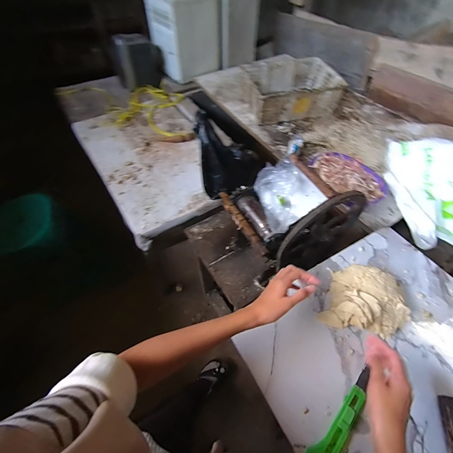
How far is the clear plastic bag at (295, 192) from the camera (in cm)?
64.9
